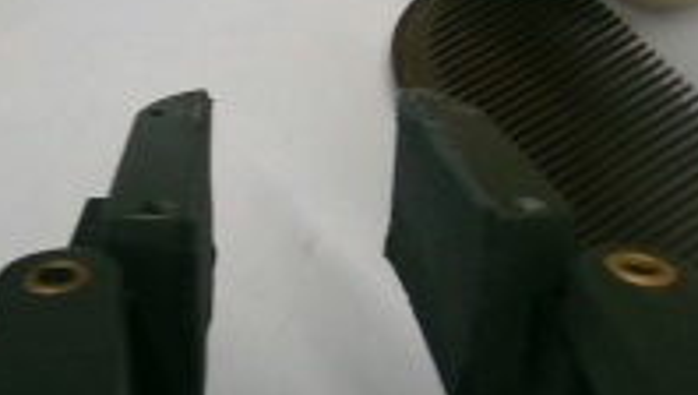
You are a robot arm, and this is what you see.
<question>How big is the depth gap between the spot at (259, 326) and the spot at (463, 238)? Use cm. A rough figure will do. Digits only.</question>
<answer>7</answer>
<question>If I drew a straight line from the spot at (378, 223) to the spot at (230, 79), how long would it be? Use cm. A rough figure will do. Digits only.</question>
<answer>5</answer>
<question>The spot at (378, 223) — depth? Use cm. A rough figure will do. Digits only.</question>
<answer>16</answer>
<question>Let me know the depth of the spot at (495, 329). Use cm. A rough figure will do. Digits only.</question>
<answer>8</answer>
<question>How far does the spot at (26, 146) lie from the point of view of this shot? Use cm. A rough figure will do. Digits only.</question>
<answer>18</answer>
